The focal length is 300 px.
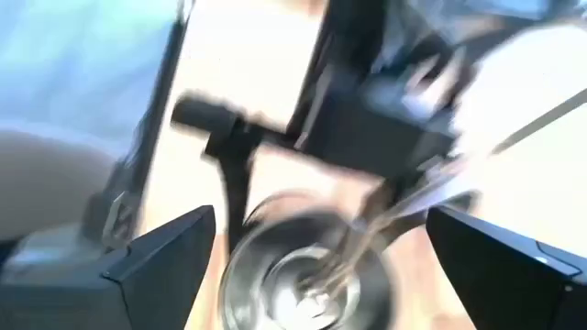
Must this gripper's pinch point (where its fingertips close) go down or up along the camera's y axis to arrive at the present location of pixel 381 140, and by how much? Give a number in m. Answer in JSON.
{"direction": "up", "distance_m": 0.029}

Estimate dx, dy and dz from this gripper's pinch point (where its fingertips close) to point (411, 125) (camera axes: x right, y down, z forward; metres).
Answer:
(0.033, -0.034, 0.006)

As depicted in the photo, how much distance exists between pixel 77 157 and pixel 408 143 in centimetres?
36.9

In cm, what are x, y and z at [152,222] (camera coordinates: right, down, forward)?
(-15.6, 6.1, 31.4)

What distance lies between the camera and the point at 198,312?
28.6cm

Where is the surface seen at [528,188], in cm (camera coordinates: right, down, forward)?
(30.1, 3.0, 38.5)

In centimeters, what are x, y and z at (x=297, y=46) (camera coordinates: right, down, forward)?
(-0.2, -17.5, 43.5)

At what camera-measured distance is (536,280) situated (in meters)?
0.064

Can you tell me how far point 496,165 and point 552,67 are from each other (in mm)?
237

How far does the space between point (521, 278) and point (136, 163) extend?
0.357m

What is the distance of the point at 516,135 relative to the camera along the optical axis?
40.9 cm

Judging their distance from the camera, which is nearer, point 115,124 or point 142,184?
point 142,184

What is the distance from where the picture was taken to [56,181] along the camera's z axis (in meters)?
0.324

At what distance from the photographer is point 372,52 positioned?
0.494ft

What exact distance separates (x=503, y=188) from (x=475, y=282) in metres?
0.369

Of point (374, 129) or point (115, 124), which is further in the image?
point (115, 124)

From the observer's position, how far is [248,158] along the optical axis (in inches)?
6.70

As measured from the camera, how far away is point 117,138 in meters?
0.349

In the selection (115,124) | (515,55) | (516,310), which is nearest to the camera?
(516,310)

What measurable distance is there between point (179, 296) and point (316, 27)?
0.452 m

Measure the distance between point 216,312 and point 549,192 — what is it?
0.435 m

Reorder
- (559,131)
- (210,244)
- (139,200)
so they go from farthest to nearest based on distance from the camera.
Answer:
1. (559,131)
2. (139,200)
3. (210,244)

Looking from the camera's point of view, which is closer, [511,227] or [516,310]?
[516,310]

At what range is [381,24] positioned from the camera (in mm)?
150

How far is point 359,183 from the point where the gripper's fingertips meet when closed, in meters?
0.256

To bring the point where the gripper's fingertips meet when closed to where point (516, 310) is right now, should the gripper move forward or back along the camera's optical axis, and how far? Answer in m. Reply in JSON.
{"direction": "back", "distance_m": 0.040}

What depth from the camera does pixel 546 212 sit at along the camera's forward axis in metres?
0.374
